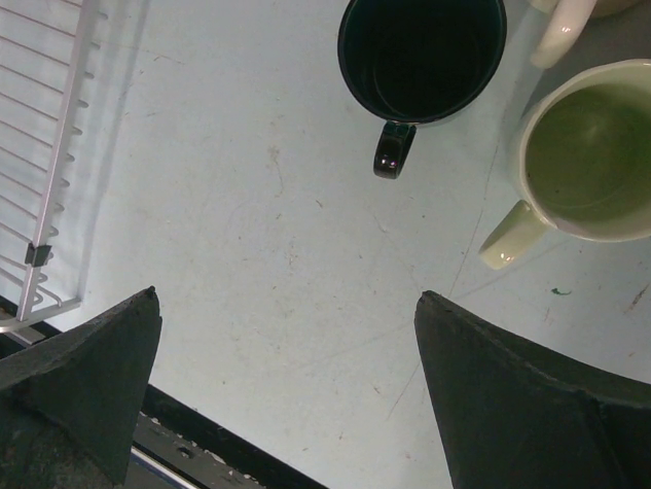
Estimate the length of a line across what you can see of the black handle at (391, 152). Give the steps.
Physical size ≈ 3.3 cm
Endpoints: (383, 177), (401, 124)
Size in pixels = √((401 − 383)² + (177 − 124)²) = 56 px
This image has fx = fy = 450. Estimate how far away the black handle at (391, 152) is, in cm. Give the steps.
Depth = focal length × physical size ÷ size in pixels = 450 × 3.3 ÷ 56 = 26.5 cm
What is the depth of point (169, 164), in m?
0.402
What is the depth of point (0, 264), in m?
0.501
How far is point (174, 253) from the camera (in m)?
0.418
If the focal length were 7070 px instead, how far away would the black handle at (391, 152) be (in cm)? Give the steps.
Depth = focal length × physical size ÷ size in pixels = 7070 × 3.3 ÷ 56 = 416.6 cm
